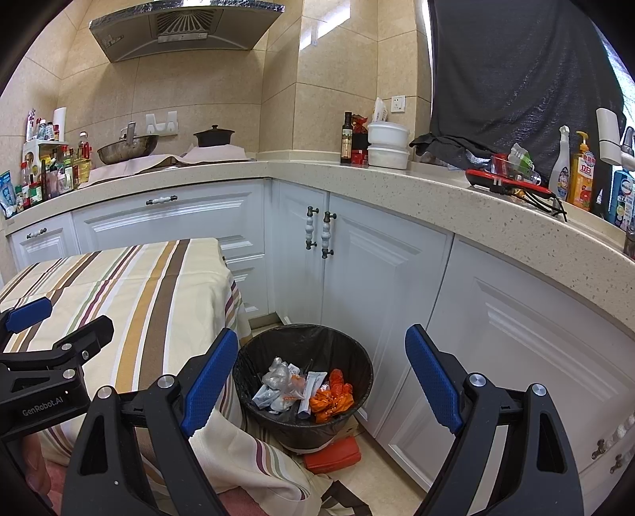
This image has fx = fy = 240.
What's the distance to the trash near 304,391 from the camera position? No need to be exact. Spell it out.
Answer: Forty-seven centimetres.
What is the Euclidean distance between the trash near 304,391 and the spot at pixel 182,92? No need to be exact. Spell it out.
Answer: One hundred forty-nine centimetres.
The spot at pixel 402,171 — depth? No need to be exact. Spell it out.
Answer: Ninety centimetres.
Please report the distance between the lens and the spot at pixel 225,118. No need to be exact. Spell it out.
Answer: One hundred thirteen centimetres.
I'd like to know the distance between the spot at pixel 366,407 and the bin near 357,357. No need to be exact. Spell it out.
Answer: Twenty-three centimetres.
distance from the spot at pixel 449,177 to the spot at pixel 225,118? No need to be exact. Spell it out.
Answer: One hundred nineteen centimetres.
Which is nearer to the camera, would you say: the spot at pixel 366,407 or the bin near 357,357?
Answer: The bin near 357,357.
